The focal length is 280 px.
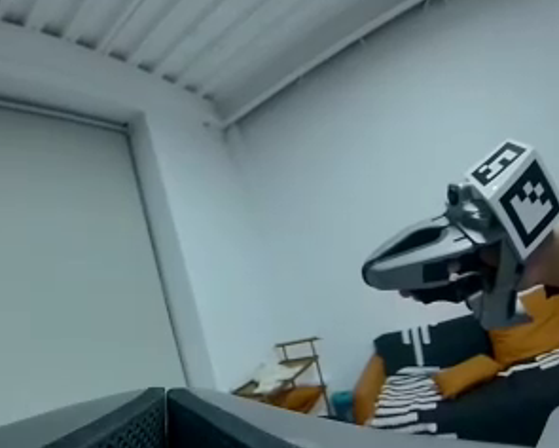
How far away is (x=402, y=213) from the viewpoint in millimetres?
2118

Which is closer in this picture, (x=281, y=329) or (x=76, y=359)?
(x=76, y=359)

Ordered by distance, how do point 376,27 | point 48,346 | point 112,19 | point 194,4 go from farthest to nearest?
1. point 376,27
2. point 194,4
3. point 112,19
4. point 48,346

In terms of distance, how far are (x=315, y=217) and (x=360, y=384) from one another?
1.226 metres

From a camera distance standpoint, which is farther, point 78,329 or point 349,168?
point 349,168

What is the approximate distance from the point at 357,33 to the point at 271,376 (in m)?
2.392

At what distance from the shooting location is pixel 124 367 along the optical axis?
1.184m

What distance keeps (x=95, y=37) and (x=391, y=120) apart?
2061mm

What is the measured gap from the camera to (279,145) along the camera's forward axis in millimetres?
2497

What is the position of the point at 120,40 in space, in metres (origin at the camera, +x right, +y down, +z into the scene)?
(-0.899, -1.216, 1.481)

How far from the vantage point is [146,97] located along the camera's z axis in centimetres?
176.4

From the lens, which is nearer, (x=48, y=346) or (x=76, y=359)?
(x=48, y=346)

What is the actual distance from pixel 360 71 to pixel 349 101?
260 mm

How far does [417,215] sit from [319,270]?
803mm

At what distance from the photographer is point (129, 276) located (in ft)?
4.646

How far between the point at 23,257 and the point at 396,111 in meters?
2.513

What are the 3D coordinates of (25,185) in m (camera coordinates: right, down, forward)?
(-1.203, -0.228, 1.022)

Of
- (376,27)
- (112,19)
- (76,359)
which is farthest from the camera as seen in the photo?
(376,27)

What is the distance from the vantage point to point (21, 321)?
80.7 cm

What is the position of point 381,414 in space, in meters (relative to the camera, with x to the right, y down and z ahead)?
(0.628, 0.991, 1.461)

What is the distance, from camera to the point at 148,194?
5.589 ft

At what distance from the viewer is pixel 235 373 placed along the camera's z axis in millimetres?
1616

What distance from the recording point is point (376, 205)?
2.191 meters
